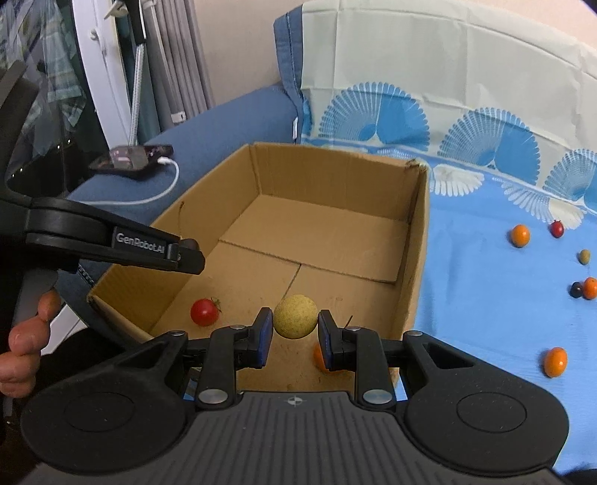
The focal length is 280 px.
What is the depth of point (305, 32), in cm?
53.8
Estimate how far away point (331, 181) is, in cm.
41.4
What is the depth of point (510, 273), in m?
0.335
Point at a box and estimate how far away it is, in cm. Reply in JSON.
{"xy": [330, 226], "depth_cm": 41.2}
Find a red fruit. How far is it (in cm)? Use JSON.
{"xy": [204, 310], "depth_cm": 29.2}
